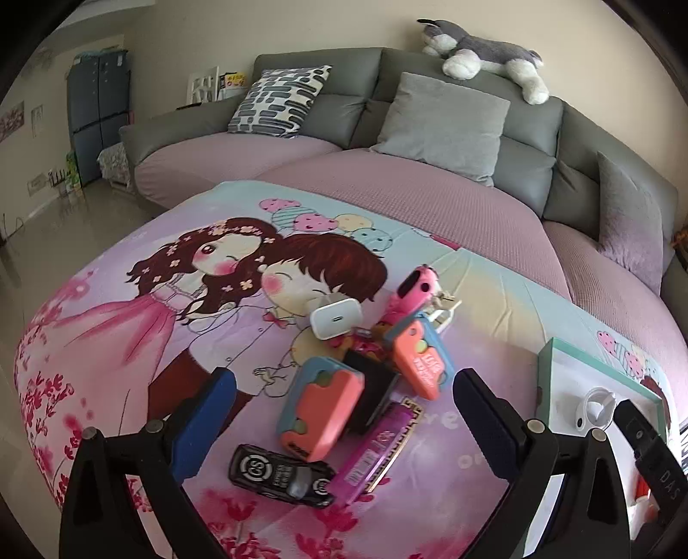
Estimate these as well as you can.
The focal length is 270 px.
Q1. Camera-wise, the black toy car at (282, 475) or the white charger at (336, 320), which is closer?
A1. The black toy car

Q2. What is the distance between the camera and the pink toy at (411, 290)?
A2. 22.2 centimetres

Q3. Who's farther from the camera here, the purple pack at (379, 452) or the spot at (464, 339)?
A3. The spot at (464, 339)

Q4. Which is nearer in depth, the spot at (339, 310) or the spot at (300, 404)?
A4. The spot at (300, 404)

